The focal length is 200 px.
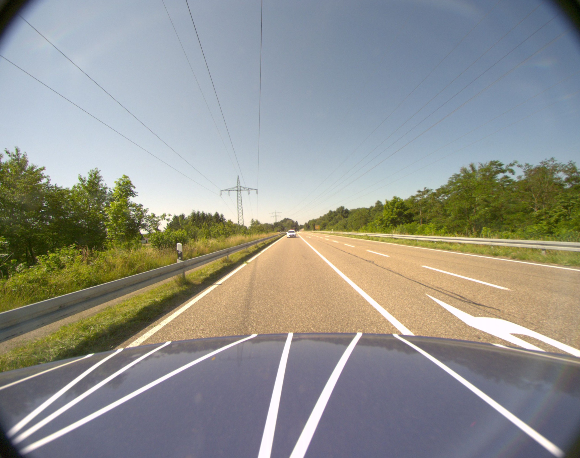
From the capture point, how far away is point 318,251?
14398 mm

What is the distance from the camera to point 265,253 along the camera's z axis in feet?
47.3

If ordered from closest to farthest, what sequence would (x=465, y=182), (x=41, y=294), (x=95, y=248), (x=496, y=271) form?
(x=41, y=294) → (x=496, y=271) → (x=95, y=248) → (x=465, y=182)

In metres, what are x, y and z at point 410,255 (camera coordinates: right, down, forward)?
(6.54, 1.33, 11.14)

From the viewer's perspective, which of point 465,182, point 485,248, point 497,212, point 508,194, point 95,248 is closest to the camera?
point 485,248

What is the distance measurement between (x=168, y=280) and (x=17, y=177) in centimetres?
1713

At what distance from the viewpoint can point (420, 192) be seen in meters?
29.5

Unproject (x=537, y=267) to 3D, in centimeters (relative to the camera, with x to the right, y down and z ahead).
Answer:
(877, 129, 725)

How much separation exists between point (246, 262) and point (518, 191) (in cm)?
2371

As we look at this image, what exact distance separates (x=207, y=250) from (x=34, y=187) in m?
11.7

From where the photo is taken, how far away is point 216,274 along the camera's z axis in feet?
24.4

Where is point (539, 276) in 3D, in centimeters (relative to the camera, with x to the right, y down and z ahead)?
(748, 136, 612)

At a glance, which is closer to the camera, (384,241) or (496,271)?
(496,271)

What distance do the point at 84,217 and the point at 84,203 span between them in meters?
1.71

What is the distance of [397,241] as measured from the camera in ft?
59.9

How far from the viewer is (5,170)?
1230cm

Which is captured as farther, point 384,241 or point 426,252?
point 384,241

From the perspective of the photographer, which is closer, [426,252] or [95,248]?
[426,252]

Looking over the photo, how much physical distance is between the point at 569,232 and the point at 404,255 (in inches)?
338

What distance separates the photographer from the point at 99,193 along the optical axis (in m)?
16.3

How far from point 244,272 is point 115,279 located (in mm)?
4576

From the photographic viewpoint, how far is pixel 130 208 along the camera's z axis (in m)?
17.1

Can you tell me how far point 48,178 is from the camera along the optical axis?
13421 millimetres
